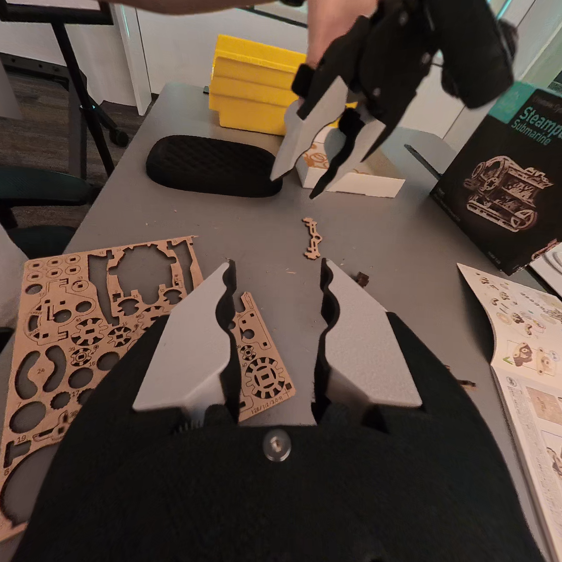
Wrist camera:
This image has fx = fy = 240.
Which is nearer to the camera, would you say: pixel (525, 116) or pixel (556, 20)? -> pixel (525, 116)
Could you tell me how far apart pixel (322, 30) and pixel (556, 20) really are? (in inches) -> 137.1
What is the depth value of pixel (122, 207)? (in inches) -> 10.4
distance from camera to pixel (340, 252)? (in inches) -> 11.5
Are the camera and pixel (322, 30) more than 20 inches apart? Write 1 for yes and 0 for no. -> 0
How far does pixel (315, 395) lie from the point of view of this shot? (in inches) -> 7.0
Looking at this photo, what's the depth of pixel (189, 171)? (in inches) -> 11.9
